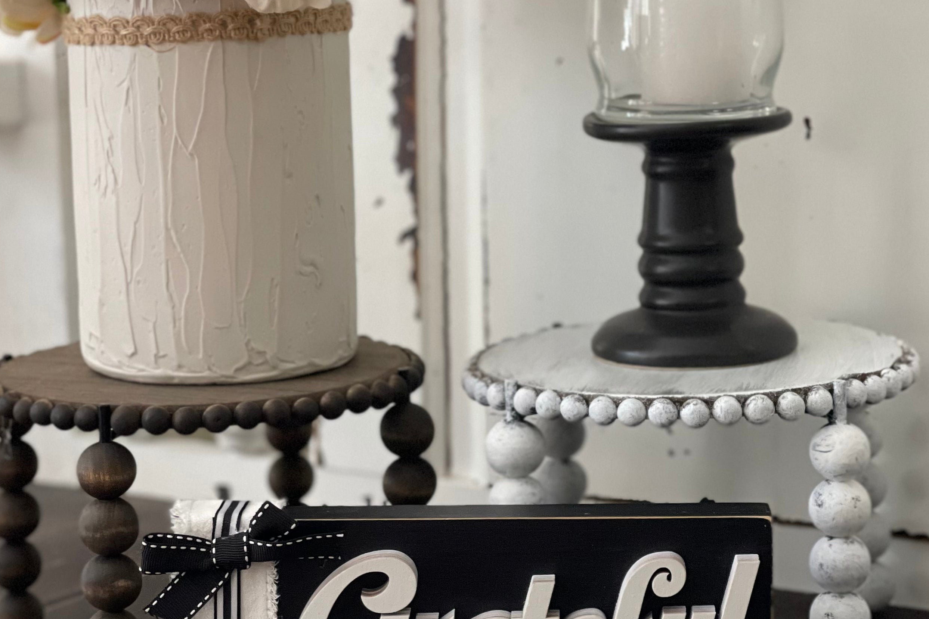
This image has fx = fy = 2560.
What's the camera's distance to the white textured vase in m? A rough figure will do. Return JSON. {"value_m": 1.14}
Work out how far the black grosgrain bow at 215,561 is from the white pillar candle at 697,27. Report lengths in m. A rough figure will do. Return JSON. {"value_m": 0.32}
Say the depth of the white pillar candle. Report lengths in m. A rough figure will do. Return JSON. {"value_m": 1.15}
